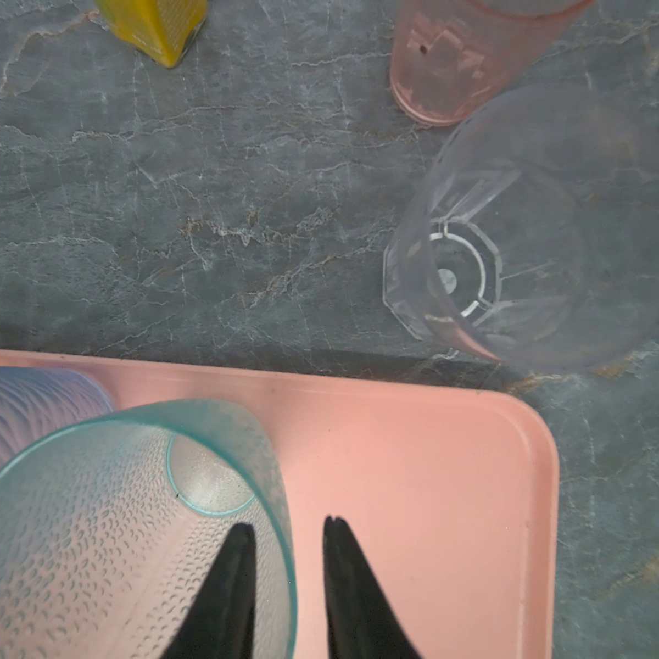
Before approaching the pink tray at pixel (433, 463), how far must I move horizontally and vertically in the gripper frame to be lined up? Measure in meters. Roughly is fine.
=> 0.08 right and 0.06 down
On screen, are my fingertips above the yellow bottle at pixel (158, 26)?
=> no
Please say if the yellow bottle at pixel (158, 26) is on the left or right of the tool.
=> left
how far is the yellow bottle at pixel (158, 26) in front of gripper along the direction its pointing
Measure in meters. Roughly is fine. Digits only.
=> 0.16
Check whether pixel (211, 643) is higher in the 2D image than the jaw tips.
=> no
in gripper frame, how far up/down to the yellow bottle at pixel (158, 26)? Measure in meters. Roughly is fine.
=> 0.13 up
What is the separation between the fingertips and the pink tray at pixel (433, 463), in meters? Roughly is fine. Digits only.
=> 0.13
